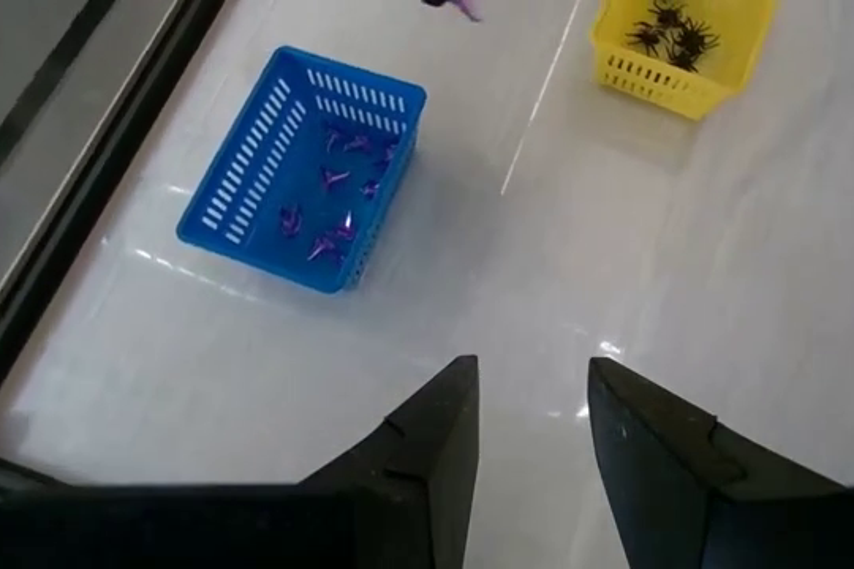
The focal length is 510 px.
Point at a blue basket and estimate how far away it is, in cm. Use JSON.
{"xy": [317, 97], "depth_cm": 38.5}
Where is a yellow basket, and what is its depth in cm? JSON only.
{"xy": [685, 92], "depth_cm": 36.9}
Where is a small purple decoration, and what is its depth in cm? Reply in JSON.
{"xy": [331, 176], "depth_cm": 38.7}
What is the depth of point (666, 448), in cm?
6.9
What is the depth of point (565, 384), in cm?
35.0
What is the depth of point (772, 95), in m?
0.406
